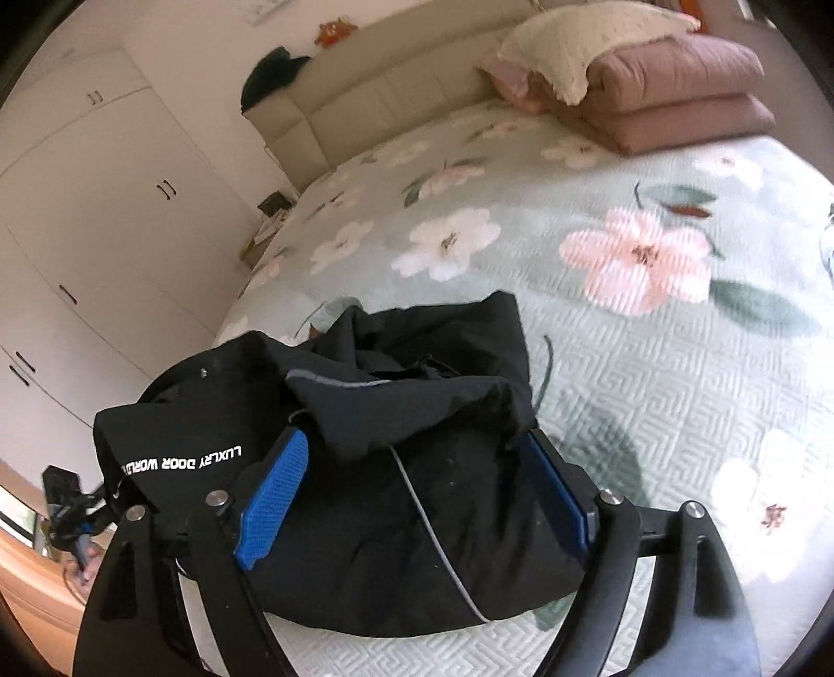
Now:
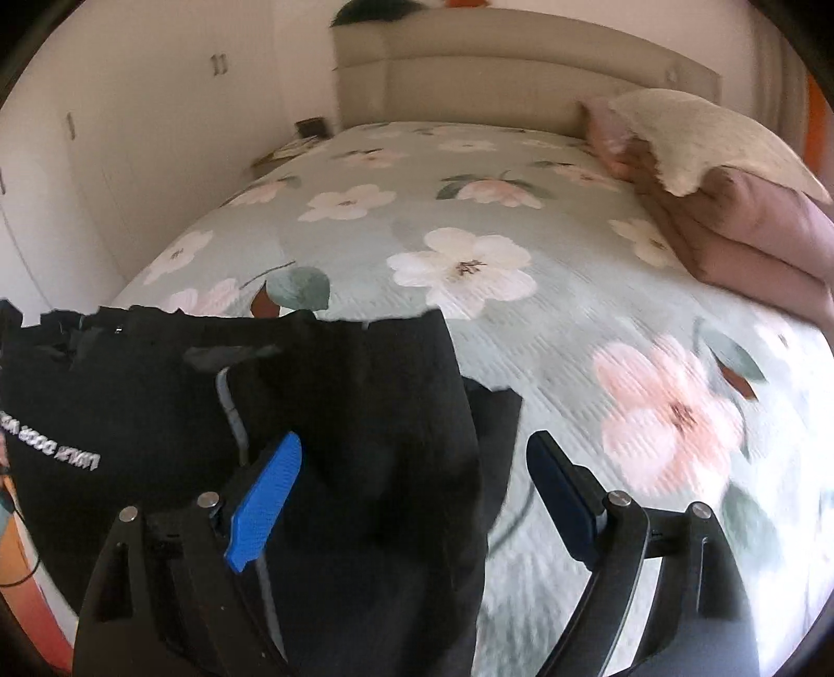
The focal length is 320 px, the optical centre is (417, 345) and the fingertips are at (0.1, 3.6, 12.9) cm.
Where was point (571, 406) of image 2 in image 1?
[554, 287]
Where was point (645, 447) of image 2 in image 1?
[623, 286]
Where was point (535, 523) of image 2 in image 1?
[562, 365]
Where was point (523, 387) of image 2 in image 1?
[516, 292]
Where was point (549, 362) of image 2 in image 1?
[528, 269]
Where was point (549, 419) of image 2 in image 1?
[542, 301]
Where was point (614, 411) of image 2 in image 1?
[588, 274]
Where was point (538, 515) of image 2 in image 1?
[562, 359]
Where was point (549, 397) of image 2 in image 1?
[536, 289]
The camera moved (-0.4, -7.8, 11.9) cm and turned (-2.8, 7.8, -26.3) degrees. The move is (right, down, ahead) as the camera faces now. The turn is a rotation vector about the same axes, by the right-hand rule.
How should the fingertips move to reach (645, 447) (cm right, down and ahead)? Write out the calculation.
Match in image 1: (623, 286)
Lens distortion: too large to triangulate
Depth by eye ≈ 24.2 cm
Right of the camera ≈ 22.4 cm
Down from the camera ≈ 10.0 cm
Offset = (right, down, depth) − fingertips = (22.4, 10.0, 24.2) − (0.1, 3.6, 12.9) = (22.3, 6.4, 11.3) cm
Between the fingers? no
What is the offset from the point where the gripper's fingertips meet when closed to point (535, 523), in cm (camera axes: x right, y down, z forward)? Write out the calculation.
Match in image 1: (562, 365)
Lens distortion: too large to triangulate
Depth by eye ≈ 21.3 cm
Right of the camera ≈ 9.4 cm
Down from the camera ≈ 14.2 cm
Offset = (right, down, depth) − fingertips = (9.4, 14.2, 21.3) − (0.1, 3.6, 12.9) = (9.3, 10.6, 8.4) cm
Between the fingers? no
